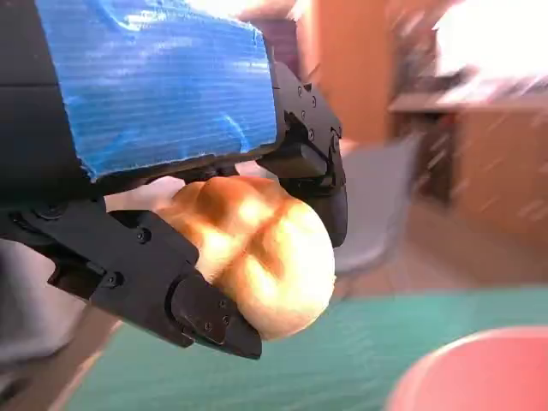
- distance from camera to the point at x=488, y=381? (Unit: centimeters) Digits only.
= 19.2
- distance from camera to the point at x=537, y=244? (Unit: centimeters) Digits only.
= 175.3
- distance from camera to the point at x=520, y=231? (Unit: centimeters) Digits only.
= 183.7
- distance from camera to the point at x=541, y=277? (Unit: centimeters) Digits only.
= 157.4
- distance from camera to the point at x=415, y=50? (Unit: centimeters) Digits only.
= 250.1
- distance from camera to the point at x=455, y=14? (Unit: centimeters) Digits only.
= 236.9
